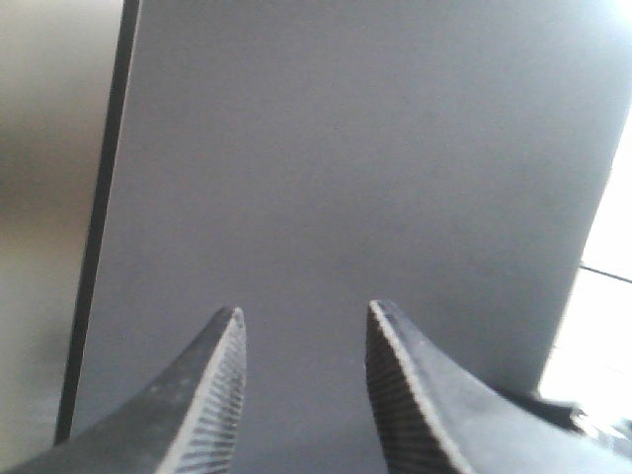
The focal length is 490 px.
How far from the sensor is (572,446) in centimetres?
6.1

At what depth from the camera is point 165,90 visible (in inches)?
15.98

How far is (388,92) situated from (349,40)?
0.065 m

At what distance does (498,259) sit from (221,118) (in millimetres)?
336

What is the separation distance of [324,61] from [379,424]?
0.398 meters

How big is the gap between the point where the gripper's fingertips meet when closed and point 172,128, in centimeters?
33.0

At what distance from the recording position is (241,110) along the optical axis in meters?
0.434

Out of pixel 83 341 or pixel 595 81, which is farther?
pixel 595 81

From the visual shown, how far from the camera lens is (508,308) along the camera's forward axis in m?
0.519

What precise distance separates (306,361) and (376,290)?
0.381ft

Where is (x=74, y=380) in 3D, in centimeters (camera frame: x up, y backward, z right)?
(-15.0, -44.2, -20.7)

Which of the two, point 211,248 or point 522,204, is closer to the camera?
point 211,248

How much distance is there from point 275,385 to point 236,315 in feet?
1.098

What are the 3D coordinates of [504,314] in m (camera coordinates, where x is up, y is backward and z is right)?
(-0.106, -0.518, 0.211)

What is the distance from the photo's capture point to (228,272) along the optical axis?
476 millimetres

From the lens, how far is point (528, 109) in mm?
550

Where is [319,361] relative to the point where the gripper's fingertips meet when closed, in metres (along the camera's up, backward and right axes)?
(-0.105, -0.327, 0.013)

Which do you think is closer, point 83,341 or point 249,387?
point 83,341

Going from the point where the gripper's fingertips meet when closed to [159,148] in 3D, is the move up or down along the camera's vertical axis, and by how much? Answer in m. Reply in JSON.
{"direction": "up", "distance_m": 0.086}

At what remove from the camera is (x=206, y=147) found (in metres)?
0.430

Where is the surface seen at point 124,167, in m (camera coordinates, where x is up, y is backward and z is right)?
(0.039, -0.406, -0.149)

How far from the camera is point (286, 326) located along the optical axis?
0.450 m

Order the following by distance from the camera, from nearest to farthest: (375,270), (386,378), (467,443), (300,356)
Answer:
(467,443), (386,378), (300,356), (375,270)

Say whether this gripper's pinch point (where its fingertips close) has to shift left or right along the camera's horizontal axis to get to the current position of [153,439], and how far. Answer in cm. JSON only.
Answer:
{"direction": "left", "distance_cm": 2.0}

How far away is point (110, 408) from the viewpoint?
478mm

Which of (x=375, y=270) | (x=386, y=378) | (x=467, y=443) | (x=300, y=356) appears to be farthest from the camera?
(x=375, y=270)

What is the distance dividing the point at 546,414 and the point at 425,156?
341 millimetres
